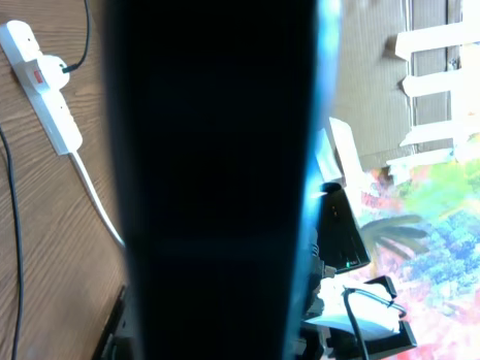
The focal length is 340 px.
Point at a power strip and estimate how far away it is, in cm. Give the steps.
Location: (14, 35)
Edges: (26, 94), (67, 73)
Size in pixels = √((67 - 26)² + (94 - 73)²) = 46 px
Physical size ≈ 7.0 cm
Distance from the camera = focal length × physical size / size in pixels = 340 × 7.0 / 46 = 51.7 cm
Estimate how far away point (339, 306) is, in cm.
35.2
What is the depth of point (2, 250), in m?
0.399
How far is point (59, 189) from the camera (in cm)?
53.4
